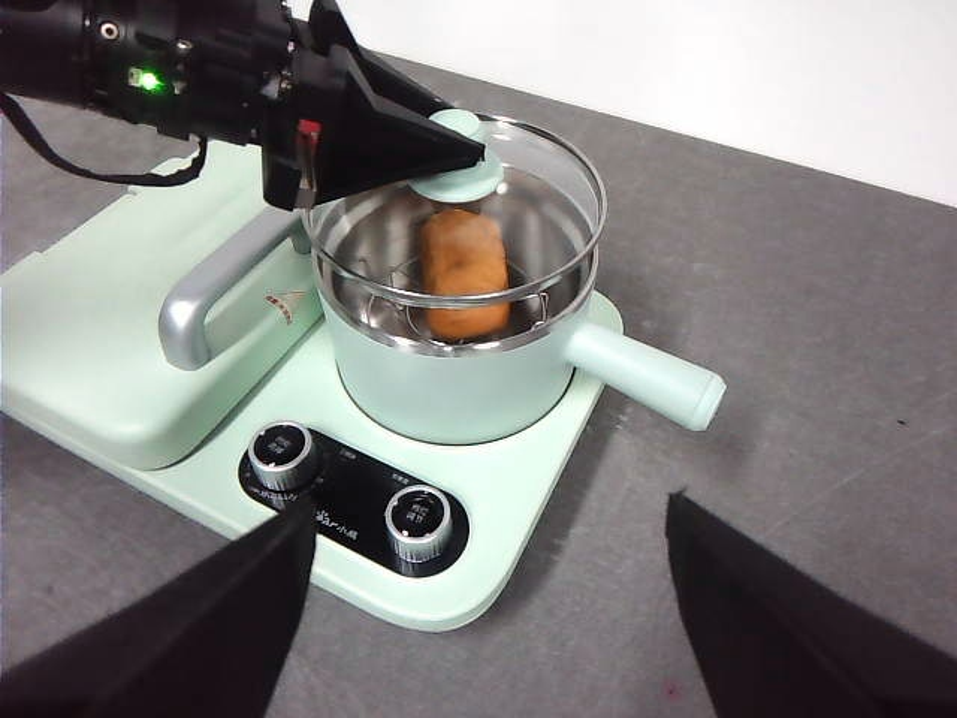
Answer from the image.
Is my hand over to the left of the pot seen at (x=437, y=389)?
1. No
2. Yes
1.
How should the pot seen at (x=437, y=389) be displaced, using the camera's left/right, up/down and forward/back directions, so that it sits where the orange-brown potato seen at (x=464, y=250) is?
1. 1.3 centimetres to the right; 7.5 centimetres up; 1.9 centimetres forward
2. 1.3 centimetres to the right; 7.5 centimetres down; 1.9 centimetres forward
1.
